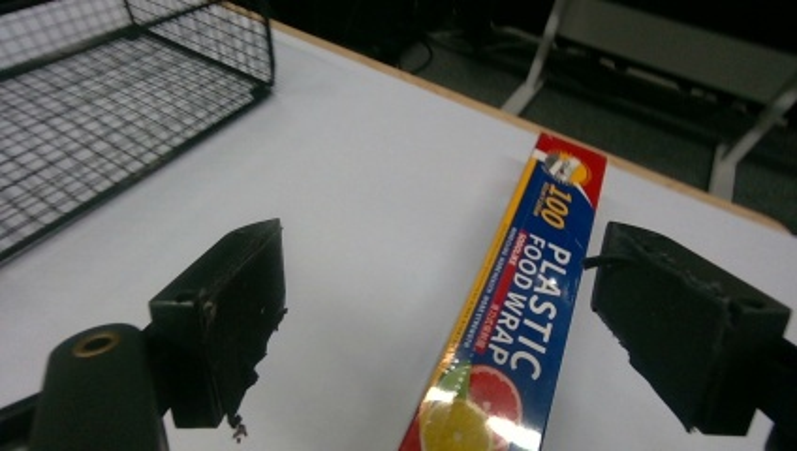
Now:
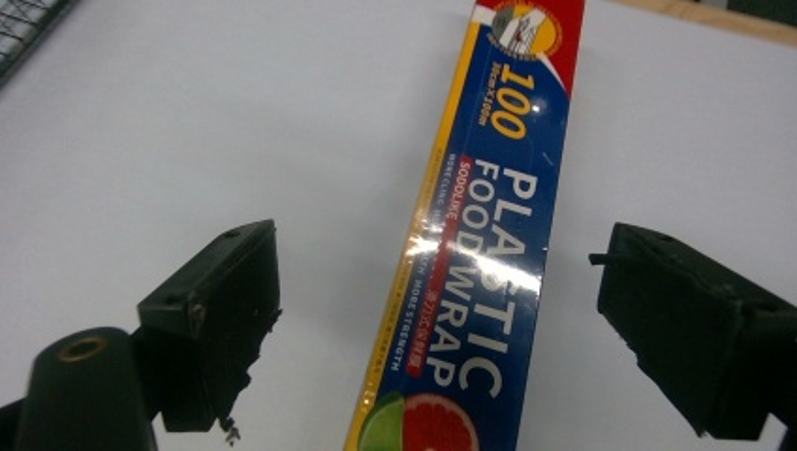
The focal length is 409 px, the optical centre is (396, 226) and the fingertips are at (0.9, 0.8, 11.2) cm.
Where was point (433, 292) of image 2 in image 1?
[496, 304]
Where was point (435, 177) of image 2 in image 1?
[501, 238]
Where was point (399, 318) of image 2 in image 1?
[471, 316]
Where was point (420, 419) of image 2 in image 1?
[481, 381]
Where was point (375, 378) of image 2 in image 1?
[451, 349]
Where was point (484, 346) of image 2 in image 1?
[529, 346]
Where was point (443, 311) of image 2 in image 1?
[502, 318]
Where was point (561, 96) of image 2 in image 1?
[589, 210]
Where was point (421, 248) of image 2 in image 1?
[490, 278]
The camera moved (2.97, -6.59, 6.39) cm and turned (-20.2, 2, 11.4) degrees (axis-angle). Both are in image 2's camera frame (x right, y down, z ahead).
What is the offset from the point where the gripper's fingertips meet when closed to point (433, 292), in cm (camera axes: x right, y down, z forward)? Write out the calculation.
Match in image 1: (496, 304)
Lens distortion: small
Corrected for the turn = (496, 304) rotated by (20.2, -2, -11.4) degrees = (480, 139)
Parallax in y = 139 − 292 = -153 px
Pixels from centre = 139 − 226 = -87 px
Depth = (focal length × move down − pixels from centre × move ahead) / parallax = (409 × (-6.59) − (-87) × 6.39) / (-153) = (-2695.31 − (-555.93)) / (-153) = -2139.38 / (-153) = 14.0 cm
Right of the camera = (x − centre x) × depth / focal length = (433 − 396) × 14.0 / 409 = 1.3 cm
Down from the camera = (y − centre y) × depth / focal length = (292 − 226) × 14.0 / 409 = 2.3 cm
From the fingertips = (right, down, depth) − fingertips = (1.3, 2.3, 14.0) − (0.9, 0.8, 11.2) = (0.4, 1.5, 2.8) cm
Between the fingers? no
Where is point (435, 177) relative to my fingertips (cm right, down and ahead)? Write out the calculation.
Match in image 1: (501, 238)
Lens distortion: small
Corrected for the turn = (501, 238) rotated by (20.2, -2, -11.4) degrees = (477, 69)
Parallax in y = 69 − 177 = -108 px
Pixels from centre = 69 − 226 = -157 px
Depth = (focal length × move down − pixels from centre × move ahead) / parallax = (409 × (-6.59) − (-157) × 6.39) / (-108) = (-2695.31 − (-1003.23)) / (-108) = -1692.08 / (-108) = 15.7 cm
Right of the camera = (x − centre x) × depth / focal length = (435 − 396) × 15.7 / 409 = 1.5 cm
Down from the camera = (y − centre y) × depth / focal length = (177 − 226) × 15.7 / 409 = -1.9 cm
From the fingertips = (right, down, depth) − fingertips = (1.5, -1.9, 15.7) − (0.9, 0.8, 11.2) = (0.6, -2.7, 4.5) cm
Between the fingers? no
